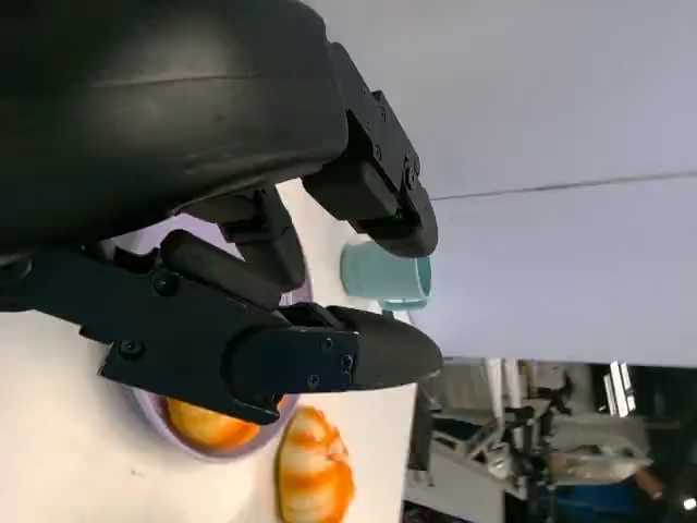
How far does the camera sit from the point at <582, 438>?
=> 1.56 m
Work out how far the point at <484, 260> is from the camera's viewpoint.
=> 0.56 m
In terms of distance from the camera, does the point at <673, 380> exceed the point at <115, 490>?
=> Yes
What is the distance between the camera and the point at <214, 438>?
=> 0.25 m
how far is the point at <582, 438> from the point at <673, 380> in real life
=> 1.30 m
